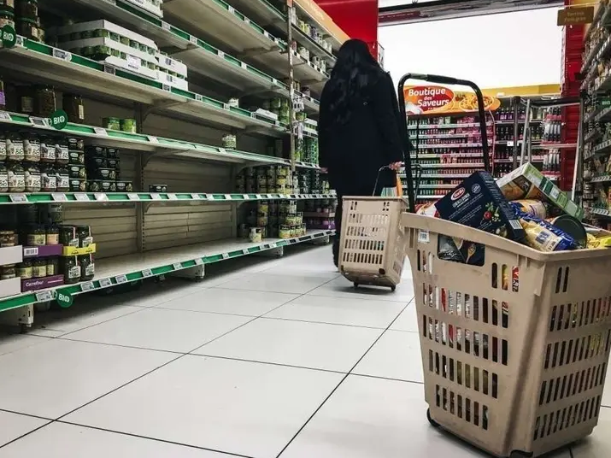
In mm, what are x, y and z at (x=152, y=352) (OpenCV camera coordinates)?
(-677, 546, 2208)

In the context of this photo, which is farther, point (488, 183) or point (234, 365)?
point (234, 365)

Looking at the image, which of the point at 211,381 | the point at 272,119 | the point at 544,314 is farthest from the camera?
the point at 272,119

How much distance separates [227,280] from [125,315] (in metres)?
1.30

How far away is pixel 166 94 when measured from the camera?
3.43m

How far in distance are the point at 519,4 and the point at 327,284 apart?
9.82 m

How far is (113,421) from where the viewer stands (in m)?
1.54

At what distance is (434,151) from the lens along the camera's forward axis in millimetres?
11822

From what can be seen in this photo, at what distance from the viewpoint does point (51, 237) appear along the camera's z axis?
2551 millimetres

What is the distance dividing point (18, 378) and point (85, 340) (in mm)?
490

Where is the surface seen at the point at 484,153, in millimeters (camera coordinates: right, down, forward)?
(686, -289, 1915)

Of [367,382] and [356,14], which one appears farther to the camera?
[356,14]

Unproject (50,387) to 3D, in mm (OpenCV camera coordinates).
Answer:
(-922, 574, 1805)

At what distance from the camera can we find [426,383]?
4.99ft

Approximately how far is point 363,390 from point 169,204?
3.31 m

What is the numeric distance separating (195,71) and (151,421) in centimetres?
403

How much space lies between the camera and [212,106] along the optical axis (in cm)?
394

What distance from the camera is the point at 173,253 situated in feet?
13.3

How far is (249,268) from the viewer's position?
15.7 feet

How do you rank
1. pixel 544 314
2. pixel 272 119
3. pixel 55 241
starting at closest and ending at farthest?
1. pixel 544 314
2. pixel 55 241
3. pixel 272 119

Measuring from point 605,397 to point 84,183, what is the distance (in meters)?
2.64

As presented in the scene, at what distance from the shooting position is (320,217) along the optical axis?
6978 millimetres

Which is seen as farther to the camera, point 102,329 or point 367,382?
point 102,329
